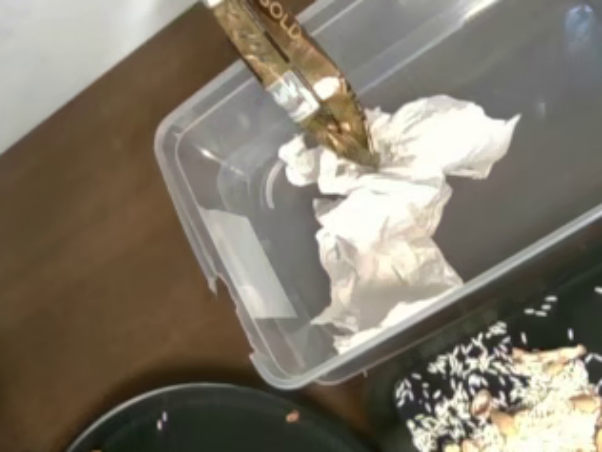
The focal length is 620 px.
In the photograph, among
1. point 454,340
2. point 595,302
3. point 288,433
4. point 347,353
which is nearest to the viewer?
point 347,353

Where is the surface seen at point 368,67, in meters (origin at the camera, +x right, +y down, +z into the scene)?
(0.049, -0.112, 0.445)

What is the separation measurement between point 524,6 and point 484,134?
96 millimetres

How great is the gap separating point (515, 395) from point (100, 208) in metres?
0.363

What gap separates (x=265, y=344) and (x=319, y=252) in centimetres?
10.9

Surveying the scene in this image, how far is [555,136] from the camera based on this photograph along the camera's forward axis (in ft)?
1.300

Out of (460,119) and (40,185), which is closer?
(460,119)

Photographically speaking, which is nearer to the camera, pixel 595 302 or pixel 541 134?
pixel 595 302

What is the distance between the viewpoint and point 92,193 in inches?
21.26

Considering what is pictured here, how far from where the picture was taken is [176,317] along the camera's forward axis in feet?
1.601

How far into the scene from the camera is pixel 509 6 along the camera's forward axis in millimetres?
422

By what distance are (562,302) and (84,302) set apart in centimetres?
37.5

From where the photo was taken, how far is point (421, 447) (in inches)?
15.57

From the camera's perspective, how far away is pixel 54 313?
0.535 meters

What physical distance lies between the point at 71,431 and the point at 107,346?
0.077 metres

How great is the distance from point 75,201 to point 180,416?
8.24 inches

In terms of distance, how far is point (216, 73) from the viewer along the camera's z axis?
0.514 metres

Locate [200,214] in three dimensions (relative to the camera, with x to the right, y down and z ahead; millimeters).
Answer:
(-60, -6, 383)

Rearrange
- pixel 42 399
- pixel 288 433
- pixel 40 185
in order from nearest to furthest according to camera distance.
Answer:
pixel 288 433 → pixel 42 399 → pixel 40 185

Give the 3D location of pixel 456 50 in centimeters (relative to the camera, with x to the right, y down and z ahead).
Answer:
(10.9, -12.2, 43.2)

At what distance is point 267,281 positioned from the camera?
0.405m

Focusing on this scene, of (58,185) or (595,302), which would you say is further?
(58,185)

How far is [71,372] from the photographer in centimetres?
51.8
